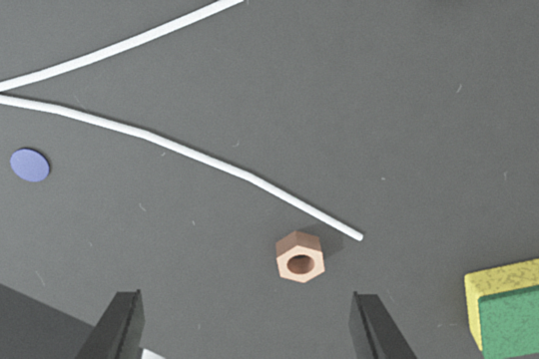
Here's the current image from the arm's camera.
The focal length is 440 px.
the sponge @ (512, 308) vs the nut @ (301, 264) nearest fingers: The nut
gripper translation to the spot at (489, 64): 11.1cm to the right, 4.6cm up and 11.0cm forward
the coin @ (30, 165) offset from gripper (L/R): 11.7cm to the left
